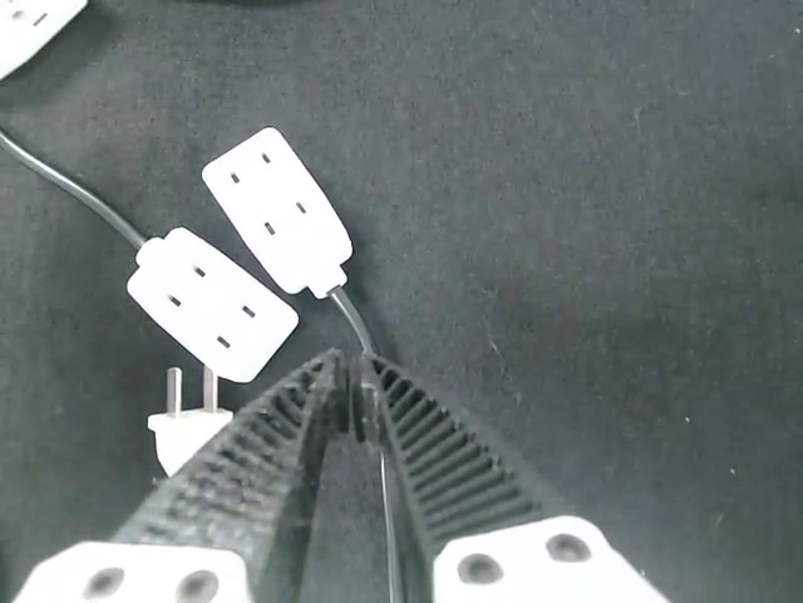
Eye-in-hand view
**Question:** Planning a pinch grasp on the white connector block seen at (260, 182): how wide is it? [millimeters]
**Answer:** 30

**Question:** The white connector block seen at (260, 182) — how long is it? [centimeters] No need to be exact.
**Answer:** 6

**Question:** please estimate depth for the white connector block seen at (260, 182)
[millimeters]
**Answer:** 181

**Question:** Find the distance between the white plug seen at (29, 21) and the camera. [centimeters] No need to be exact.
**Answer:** 20

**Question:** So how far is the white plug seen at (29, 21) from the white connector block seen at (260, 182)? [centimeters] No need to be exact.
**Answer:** 11

